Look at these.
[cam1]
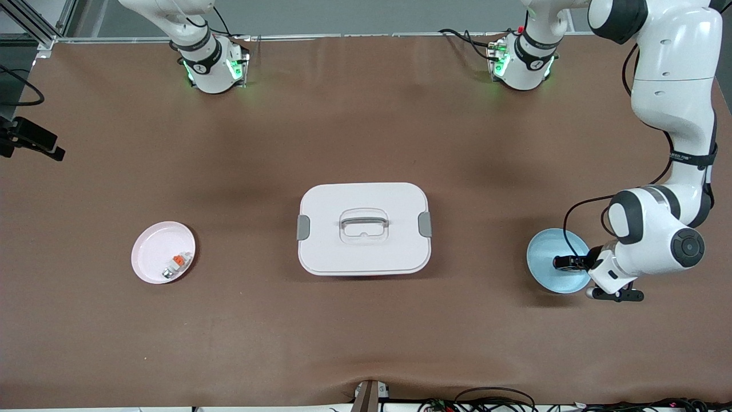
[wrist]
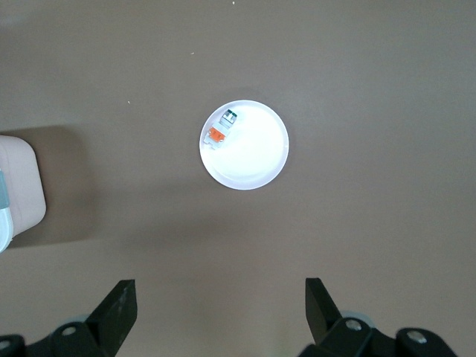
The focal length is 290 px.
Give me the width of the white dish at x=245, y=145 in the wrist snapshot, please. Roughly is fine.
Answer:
around 186 millimeters
